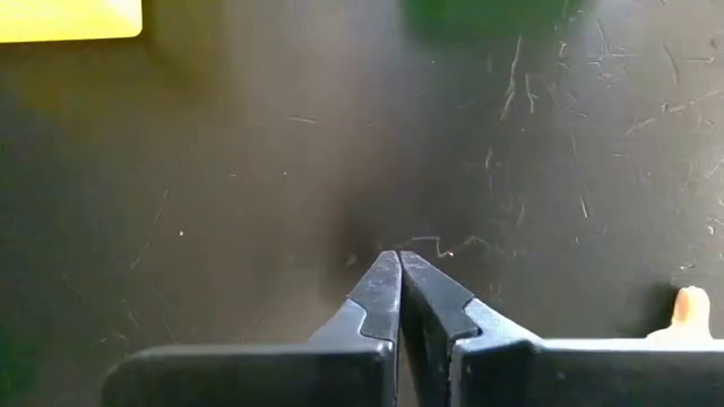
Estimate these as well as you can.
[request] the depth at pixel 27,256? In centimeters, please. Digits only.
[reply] 16.3
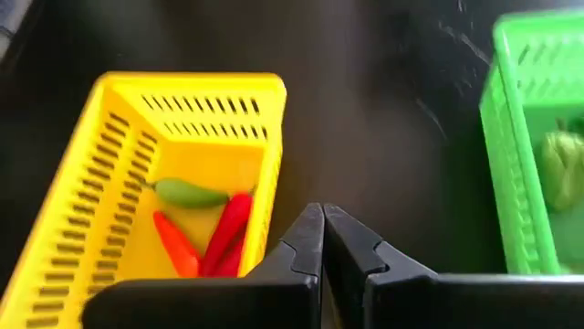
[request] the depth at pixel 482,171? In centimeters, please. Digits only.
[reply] 17.3
